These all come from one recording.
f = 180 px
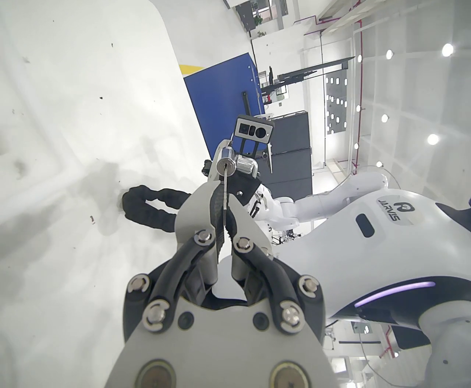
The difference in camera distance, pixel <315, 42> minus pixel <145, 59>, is 5034 millimeters.
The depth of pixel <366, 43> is 4546 millimeters.
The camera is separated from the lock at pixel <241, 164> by 199 millimeters.
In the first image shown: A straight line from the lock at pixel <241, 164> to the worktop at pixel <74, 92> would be 262 millimeters long.
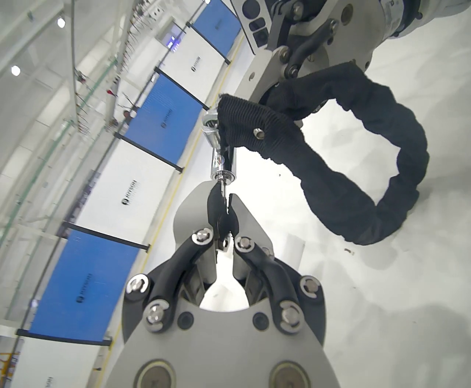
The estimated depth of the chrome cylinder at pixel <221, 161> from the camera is 130 millimeters.
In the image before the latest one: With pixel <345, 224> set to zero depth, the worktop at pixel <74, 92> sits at -172 millimeters.
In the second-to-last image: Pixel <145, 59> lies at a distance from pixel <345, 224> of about 613 millimeters.
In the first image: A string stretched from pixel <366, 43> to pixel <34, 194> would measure 7508 millimeters.
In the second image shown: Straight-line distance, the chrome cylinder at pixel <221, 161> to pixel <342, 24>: 119 millimeters.
